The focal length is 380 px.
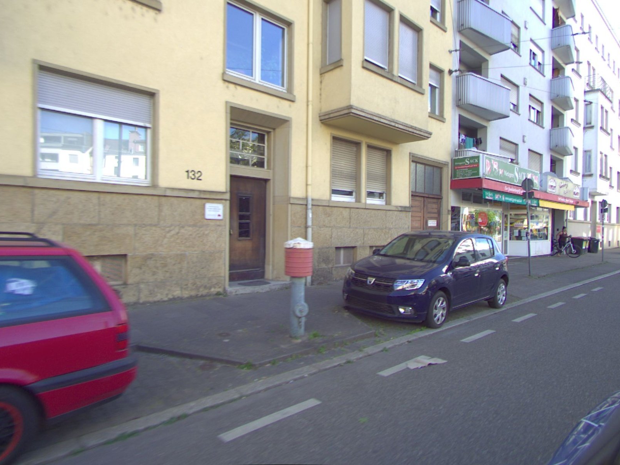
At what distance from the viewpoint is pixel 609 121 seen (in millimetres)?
28871

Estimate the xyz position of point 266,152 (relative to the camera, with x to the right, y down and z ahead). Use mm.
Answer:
(-1066, -1849, 9232)

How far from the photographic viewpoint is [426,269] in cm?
622

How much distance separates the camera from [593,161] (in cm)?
2805

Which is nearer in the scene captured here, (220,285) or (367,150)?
(220,285)

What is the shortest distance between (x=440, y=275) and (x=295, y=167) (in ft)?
14.1

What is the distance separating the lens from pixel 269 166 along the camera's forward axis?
9152mm

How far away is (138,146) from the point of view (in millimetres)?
6856

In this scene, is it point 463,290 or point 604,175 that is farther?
point 604,175

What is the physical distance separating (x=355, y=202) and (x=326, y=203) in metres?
1.12

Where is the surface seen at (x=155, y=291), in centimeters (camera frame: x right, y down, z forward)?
(-280, 103, 679)

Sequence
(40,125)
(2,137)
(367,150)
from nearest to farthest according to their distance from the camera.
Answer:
(2,137), (40,125), (367,150)

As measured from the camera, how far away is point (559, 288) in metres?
10.8

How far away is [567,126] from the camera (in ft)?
73.1

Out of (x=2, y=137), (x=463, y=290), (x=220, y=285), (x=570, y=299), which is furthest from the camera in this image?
(x=570, y=299)

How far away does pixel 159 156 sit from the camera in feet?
22.2

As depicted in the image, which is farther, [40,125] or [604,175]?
[604,175]

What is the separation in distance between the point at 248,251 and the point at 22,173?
15.4ft

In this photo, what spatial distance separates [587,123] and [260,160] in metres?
27.9

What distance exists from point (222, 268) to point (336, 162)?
4.38 meters

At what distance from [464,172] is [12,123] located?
46.8ft

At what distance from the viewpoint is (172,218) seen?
6.98m

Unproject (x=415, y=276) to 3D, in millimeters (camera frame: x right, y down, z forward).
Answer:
(1648, 670, 6169)
